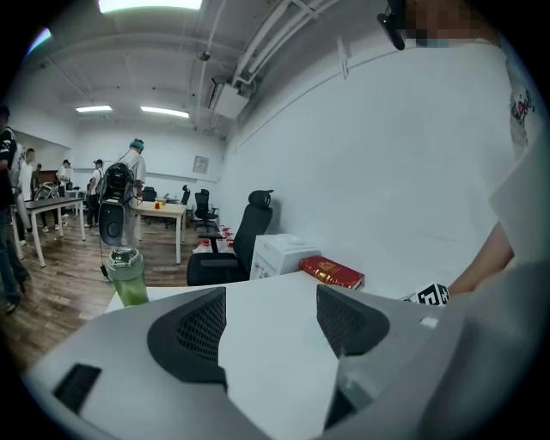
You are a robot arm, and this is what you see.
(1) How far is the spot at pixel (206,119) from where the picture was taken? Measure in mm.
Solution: 2968 millimetres
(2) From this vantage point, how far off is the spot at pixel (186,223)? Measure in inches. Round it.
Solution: 140 inches
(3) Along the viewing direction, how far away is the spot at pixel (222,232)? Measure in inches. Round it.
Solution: 78 inches
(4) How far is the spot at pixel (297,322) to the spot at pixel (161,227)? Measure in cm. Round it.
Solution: 400 centimetres
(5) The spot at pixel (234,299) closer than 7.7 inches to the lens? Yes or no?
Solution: No
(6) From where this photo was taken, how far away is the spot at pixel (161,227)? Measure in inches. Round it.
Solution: 112 inches
